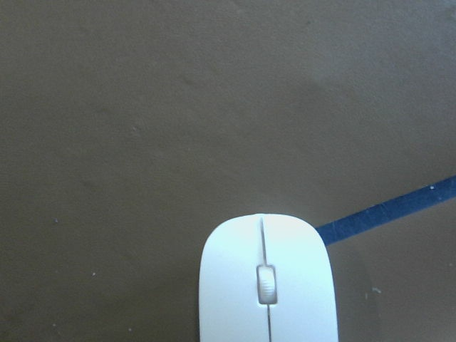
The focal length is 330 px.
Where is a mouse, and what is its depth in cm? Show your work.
Position in the image: (235, 285)
Edge pixels: (199, 277), (332, 277)
Span in pixels = 332 − 199 = 133 px
True span ≈ 5.5 cm
Depth = focal length × true span / span in pixels = 330 × 5.5 / 133 = 13.6 cm
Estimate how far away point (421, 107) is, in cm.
15.7
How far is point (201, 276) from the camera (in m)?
0.138
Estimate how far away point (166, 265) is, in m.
0.157
